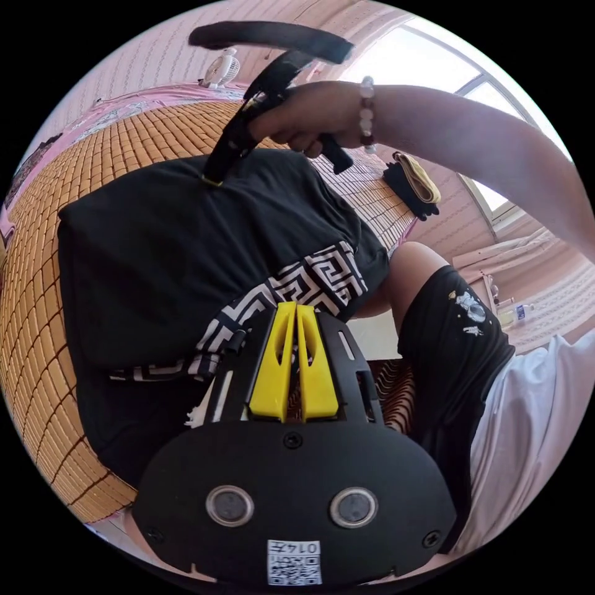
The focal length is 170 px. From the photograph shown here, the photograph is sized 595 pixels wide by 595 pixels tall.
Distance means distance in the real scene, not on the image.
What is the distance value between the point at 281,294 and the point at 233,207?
0.12 metres

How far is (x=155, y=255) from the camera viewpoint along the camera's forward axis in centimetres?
12.8

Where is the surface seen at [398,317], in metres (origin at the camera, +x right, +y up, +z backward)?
(0.211, -0.028, -0.336)

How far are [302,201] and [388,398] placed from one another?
0.35 meters

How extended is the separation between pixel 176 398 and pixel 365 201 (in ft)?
1.58

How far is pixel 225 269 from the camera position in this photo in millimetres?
155

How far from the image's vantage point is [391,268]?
0.36 metres

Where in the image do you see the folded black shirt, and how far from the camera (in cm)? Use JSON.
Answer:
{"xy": [186, 248], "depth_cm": 14.4}

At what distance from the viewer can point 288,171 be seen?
249 mm

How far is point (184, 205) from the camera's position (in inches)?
6.16

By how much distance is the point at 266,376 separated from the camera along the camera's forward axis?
7.2 centimetres

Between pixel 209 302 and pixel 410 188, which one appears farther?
pixel 410 188

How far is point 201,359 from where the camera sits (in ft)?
0.39

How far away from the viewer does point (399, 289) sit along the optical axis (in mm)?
331

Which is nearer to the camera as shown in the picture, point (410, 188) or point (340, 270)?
point (340, 270)

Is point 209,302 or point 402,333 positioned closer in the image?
point 209,302

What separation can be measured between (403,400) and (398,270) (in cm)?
25.9

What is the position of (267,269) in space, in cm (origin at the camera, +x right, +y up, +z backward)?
(-3.2, 3.5, -17.4)
